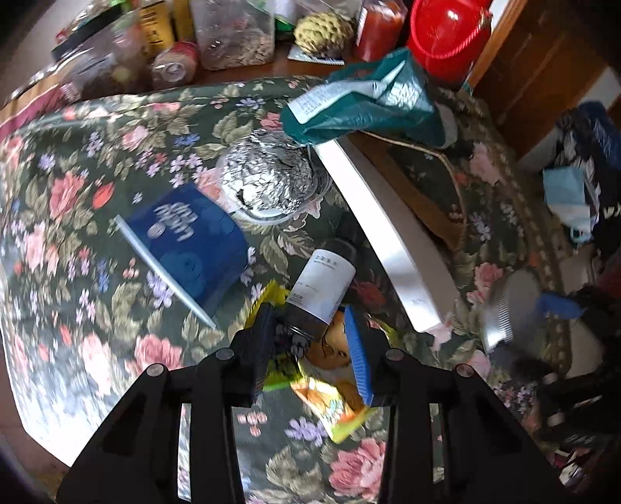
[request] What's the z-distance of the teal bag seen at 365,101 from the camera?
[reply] Somewhere near 103 mm.
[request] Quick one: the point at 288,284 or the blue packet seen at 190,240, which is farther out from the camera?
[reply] The point at 288,284.
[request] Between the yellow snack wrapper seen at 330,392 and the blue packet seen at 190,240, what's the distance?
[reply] Roughly 96 mm.
